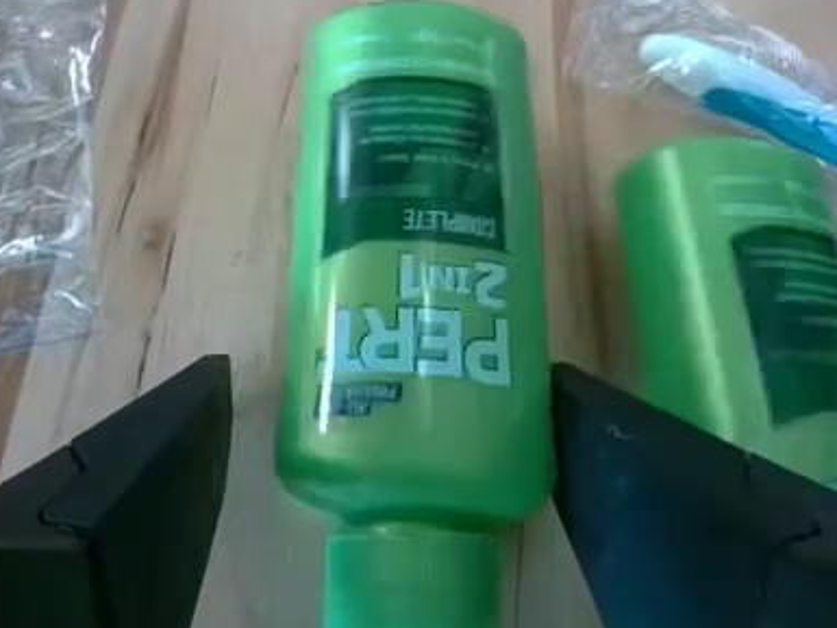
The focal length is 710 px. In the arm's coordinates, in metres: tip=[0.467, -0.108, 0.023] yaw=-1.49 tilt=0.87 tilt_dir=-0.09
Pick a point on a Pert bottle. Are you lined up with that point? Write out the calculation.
Pert bottle: at (414, 298)
Going straight down, the gripper lands at: (384, 403)
Offset right in the image ≈ -0.001 m
Offset up in the image ≈ 0.008 m
Image right, in the arm's axes = (cos(yaw), sin(yaw)) = (cos(-1.49), sin(-1.49)) = (0.081, -0.997)
Image up, in the arm's axes = (-sin(yaw), cos(yaw)) = (0.997, 0.081)
Move = offset right × image right + offset up × image up = -0.001 × (0.081, -0.997) + 0.008 × (0.997, 0.081) = (0.008, 0.002) m
New position = tip + move = (0.467, -0.108) + (0.008, 0.002) = (0.475, -0.106) m
Distance to move = √(0.008² + 0.002²) = 0.008 m
Lined up (within 0.02 m)? 0.008 < 0.02, so yes
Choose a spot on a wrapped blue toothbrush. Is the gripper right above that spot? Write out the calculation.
Wrapped blue toothbrush: at (796, 103)
Going straight down, the gripper lands at: (384, 403)
Offset right in the image ≈ 0.084 m
Offset up in the image ≈ 0.064 m
Image right, in the arm's axes = (cos(yaw), sin(yaw)) = (cos(-1.49), sin(-1.49)) = (0.081, -0.997)
Image up, in the arm's axes = (-sin(yaw), cos(yaw)) = (0.997, 0.081)
Move = offset right × image right + offset up × image up = 0.084 × (0.081, -0.997) + 0.064 × (0.997, 0.081) = (0.071, -0.079) m
New position = tip + move = (0.467, -0.108) + (0.071, -0.079) = (0.538, -0.187) m
Distance to move = √(0.071² + (-0.079)²) = 0.106 m
Lined up (within 0.02 m)? 0.106 ≥ 0.02, so no
